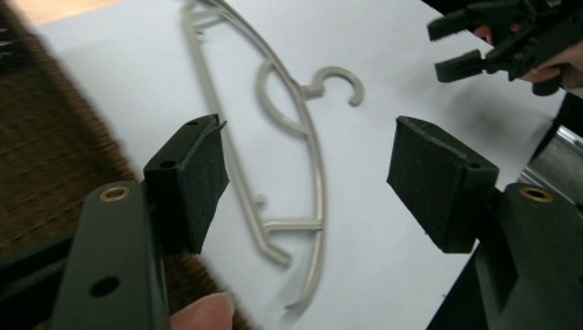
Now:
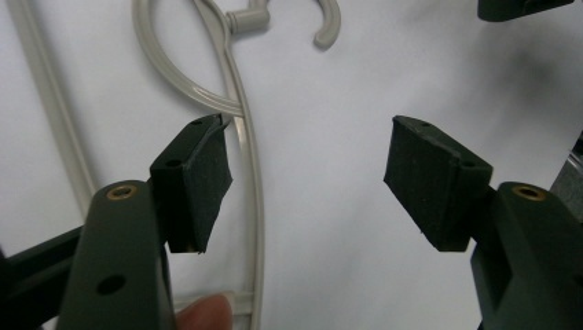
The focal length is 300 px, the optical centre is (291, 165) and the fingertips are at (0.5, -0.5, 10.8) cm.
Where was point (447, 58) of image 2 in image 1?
[430, 113]
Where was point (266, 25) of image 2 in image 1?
[322, 93]
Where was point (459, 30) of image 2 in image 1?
[437, 98]
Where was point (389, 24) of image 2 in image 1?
[393, 93]
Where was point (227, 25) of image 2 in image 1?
[302, 91]
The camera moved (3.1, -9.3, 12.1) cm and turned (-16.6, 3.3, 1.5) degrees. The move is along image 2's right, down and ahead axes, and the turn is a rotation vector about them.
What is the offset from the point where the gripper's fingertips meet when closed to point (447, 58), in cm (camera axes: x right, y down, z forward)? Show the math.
Same point in image 1: (430, 113)
Lens distortion: small
Corrected for the turn = (430, 113) rotated by (16.6, -3.3, -1.5) degrees = (419, 15)
Shift in y = 15 - 58 = -43 px
Pixels from centre = 15 - 165 = -150 px
Depth = (focal length * move down - pixels from centre * move ahead) / shift = (300 * (-9.3) - (-150) * 12.1) / (-43) = (-2790 - (-1815)) / (-43) = -975 / (-43) = 22.7 cm
Right of the camera ~ 12.0 cm
Down from the camera ~ -8.1 cm
From the fingertips = (right, down, depth) - fingertips = (12.0, -8.1, 22.7) - (0.5, -0.5, 10.8) = (11.5, -7.6, 11.9) cm
Would the fingertips close on that exact spot? no
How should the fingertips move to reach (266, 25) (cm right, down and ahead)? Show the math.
Same point in image 1: (322, 93)
Lens distortion: small
Corrected for the turn = (322, 93) rotated by (16.6, -3.3, -1.5) degrees = (304, -9)
Shift in x = 304 - 266 = 38 px
Pixels from centre = 304 - 291 = 13 px
Depth = (focal length * move right - pixels from centre * move ahead) / shift = (300 * 3.1 - 13 * 12.1) / 38 = (930 - 157.3) / 38 = 772.7 / 38 = 20.3 cm
Right of the camera = (x - centre x) * depth / focal length = (266 - 291) * 20.3 / 300 = -1.7 cm
Down from the camera = (y - centre y) * depth / focal length = (25 - 165) * 20.3 / 300 = -9.5 cm
From the fingertips = (right, down, depth) - fingertips = (-1.7, -9.5, 20.3) - (0.5, -0.5, 10.8) = (-2.2, -9.0, 9.5) cm
Would the fingertips close on that exact spot? no
